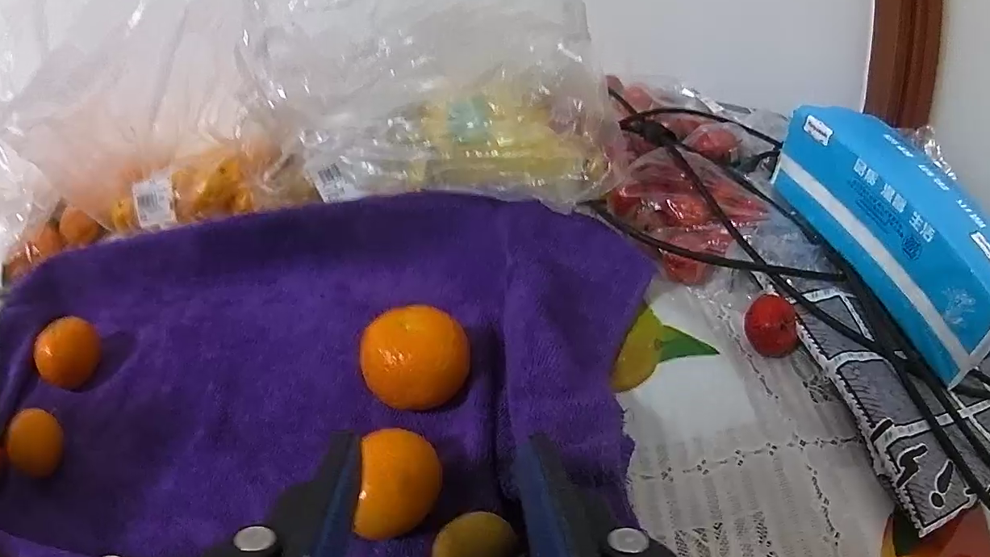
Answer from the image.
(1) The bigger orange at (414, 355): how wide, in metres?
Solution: 0.041
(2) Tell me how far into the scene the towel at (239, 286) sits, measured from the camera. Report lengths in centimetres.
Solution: 26.6
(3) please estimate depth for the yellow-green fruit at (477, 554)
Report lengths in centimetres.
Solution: 12.4
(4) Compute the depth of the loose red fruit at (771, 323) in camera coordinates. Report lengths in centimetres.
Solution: 18.0
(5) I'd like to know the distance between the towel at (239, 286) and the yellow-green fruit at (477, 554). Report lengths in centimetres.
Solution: 20.6
